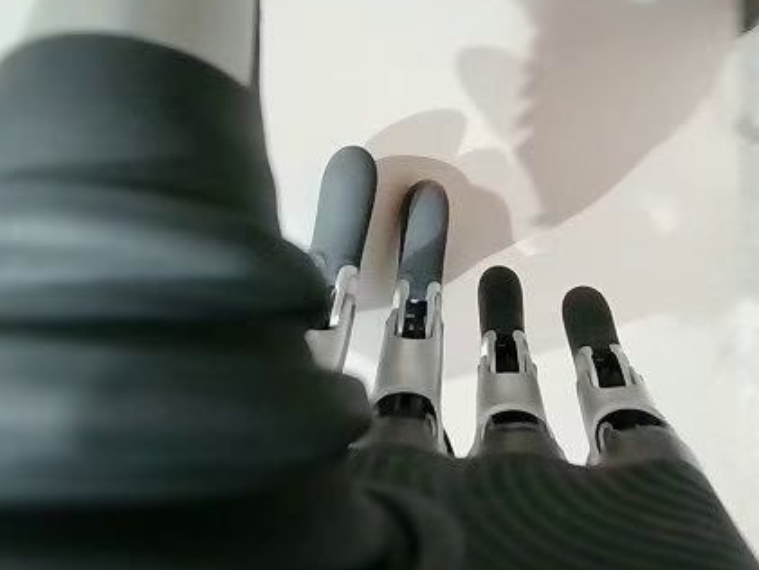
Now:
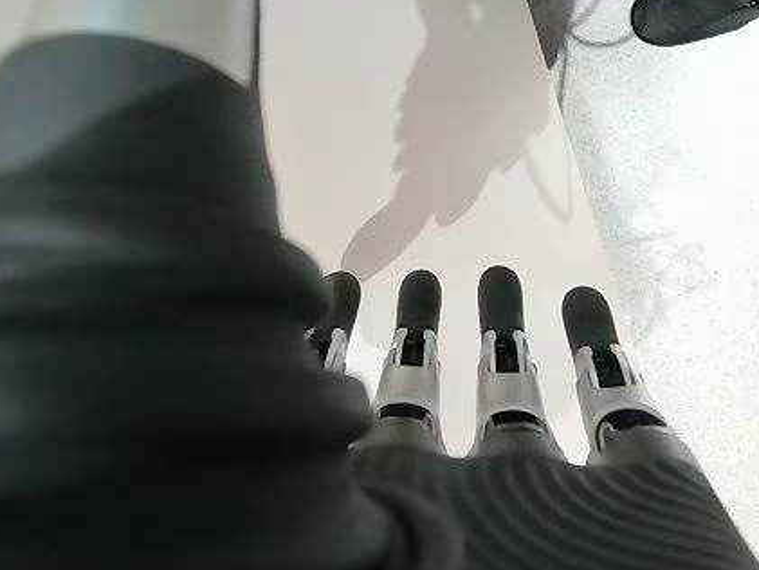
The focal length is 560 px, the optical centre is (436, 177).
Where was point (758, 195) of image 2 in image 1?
out of view
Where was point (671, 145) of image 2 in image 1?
out of view
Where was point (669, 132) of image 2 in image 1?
out of view
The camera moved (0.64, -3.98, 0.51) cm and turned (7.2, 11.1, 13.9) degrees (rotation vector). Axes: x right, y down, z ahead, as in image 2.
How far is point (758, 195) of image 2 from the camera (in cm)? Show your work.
Same point in image 1: out of view, so can't triangulate
Estimated depth ≈ 56.3 cm
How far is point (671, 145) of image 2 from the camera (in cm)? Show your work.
Same point in image 1: out of view, so can't triangulate
Estimated depth ≈ 58.7 cm
